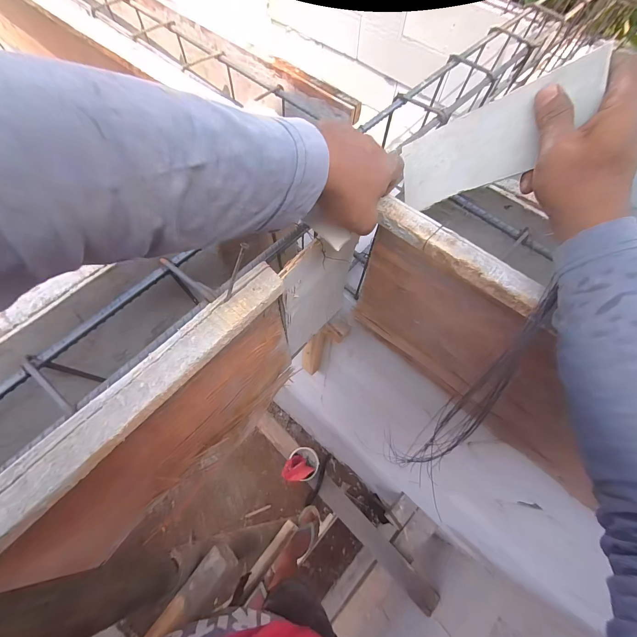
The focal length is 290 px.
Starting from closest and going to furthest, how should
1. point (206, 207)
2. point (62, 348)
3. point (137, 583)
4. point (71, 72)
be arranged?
point (71, 72) < point (206, 207) < point (62, 348) < point (137, 583)

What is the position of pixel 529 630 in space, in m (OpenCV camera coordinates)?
(0.886, 1.309, 1.222)

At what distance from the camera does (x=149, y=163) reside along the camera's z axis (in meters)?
0.128

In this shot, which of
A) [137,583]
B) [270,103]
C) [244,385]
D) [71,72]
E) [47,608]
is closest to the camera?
[71,72]

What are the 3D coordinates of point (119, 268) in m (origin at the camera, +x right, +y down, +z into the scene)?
(-0.204, -0.051, 0.299)

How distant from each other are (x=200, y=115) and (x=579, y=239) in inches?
11.65

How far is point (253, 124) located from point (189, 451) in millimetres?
435

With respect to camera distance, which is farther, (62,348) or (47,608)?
(62,348)

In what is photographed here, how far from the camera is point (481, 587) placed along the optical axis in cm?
150.8

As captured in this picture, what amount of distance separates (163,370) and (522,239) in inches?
16.80

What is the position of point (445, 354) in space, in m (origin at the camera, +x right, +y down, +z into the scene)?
(0.206, 0.058, 0.473)

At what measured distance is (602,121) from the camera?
228mm

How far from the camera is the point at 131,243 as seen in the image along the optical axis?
149mm

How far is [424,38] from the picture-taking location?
1.495 m

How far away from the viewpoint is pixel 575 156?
0.233 m

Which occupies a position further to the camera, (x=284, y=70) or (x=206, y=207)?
(x=284, y=70)

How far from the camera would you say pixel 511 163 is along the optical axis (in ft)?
0.941

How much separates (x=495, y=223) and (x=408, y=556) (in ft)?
7.432

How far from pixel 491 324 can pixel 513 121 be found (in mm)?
215

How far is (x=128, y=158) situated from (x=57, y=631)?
0.353 meters

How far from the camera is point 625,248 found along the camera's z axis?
8.79 inches

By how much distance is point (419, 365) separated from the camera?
532mm
